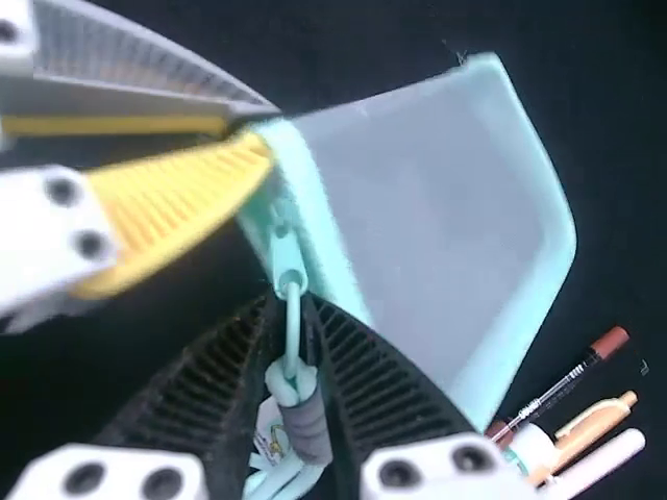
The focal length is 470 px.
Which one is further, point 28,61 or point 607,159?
point 607,159

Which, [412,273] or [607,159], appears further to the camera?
[607,159]

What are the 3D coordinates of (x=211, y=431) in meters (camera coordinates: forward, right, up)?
(0.080, -0.020, -0.032)

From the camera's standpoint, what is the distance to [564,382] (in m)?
0.282

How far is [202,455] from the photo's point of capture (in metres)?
0.075

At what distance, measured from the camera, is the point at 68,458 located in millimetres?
71

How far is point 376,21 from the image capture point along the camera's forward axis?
285 millimetres

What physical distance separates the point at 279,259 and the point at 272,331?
21 mm

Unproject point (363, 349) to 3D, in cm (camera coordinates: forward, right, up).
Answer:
(10.0, 0.8, -2.3)

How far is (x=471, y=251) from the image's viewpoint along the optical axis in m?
0.239

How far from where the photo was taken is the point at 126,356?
0.235m

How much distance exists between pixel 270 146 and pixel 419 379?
70mm

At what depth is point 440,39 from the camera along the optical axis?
293 mm

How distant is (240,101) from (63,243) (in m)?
0.071

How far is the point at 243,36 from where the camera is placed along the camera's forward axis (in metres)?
0.266

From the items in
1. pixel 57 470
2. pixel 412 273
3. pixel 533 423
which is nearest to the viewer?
pixel 57 470

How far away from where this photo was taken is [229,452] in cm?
8.3

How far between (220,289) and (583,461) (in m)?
0.231

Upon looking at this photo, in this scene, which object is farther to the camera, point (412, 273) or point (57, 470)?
point (412, 273)

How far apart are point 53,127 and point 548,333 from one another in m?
0.279

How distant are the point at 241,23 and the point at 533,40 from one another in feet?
0.612

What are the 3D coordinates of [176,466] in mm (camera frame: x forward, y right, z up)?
(69, -22, -32)

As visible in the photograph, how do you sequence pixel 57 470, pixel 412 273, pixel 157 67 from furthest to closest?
pixel 412 273 > pixel 157 67 > pixel 57 470
